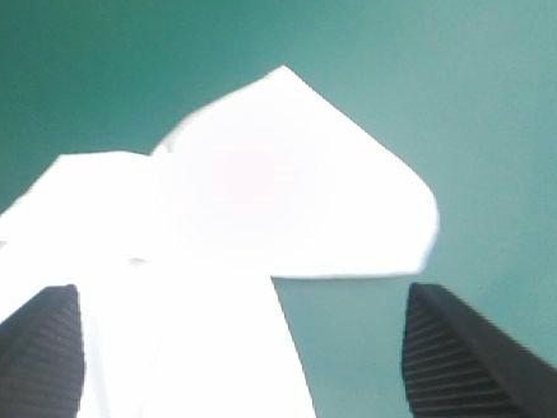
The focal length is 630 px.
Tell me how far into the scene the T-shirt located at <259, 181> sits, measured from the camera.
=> 31.7 centimeters.
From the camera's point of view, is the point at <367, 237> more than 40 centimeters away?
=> No.
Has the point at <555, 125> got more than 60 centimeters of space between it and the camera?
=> No.
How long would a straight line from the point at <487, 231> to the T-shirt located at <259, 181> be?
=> 11.8 centimeters.
